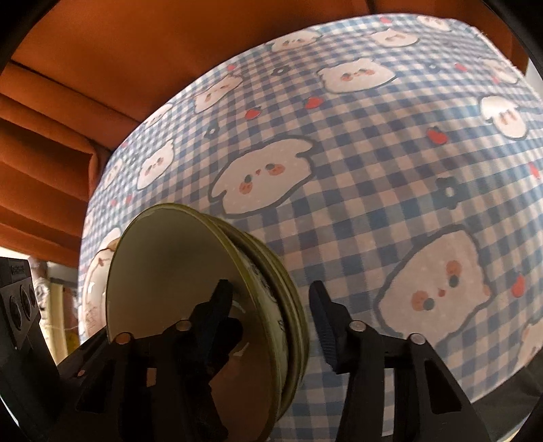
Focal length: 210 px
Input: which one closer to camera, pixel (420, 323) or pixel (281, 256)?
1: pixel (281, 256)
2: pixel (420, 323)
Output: 2
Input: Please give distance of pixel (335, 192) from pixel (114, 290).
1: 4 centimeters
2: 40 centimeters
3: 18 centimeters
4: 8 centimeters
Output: 3
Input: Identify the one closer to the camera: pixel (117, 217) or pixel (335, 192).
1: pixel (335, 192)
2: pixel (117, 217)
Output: 1
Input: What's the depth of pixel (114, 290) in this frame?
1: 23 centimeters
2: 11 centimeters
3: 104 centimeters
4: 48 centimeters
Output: 2
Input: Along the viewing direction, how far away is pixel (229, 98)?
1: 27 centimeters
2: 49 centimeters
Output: 1
